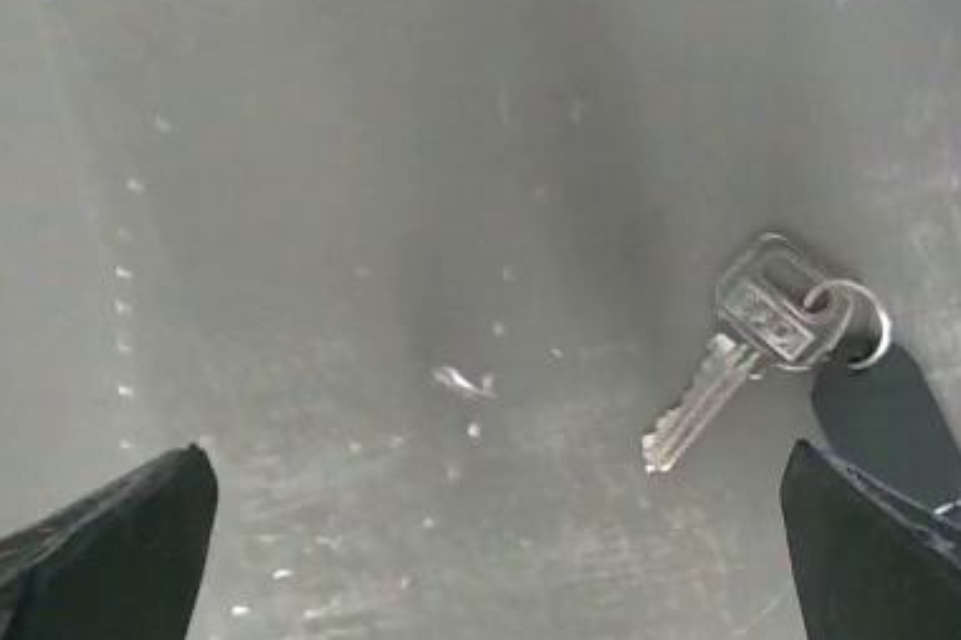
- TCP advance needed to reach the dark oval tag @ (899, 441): 2.7 cm.
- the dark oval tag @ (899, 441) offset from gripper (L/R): Right by 7.7 cm.
